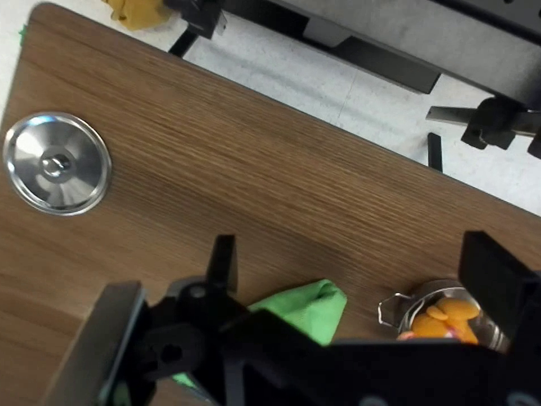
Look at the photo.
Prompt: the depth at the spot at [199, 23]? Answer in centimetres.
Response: Depth: 32.1 cm.

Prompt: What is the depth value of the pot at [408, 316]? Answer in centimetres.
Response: About 41.6 cm.

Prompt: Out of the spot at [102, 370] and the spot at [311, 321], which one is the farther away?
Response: I think the spot at [311, 321].

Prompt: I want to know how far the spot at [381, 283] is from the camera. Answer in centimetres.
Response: Approximately 41.7 cm.

